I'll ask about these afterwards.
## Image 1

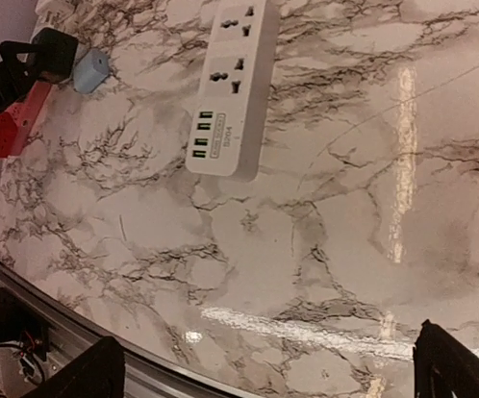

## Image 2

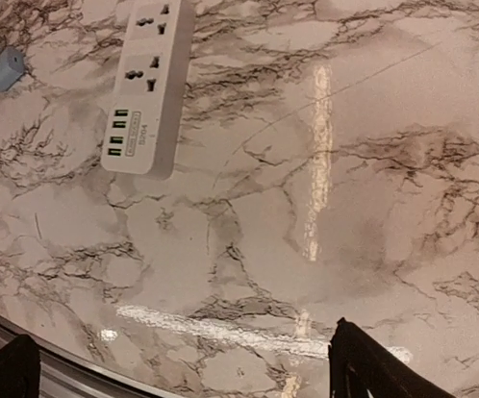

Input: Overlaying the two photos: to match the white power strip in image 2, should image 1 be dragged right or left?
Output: left
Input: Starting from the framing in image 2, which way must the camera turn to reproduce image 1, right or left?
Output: left
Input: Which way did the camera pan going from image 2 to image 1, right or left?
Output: left
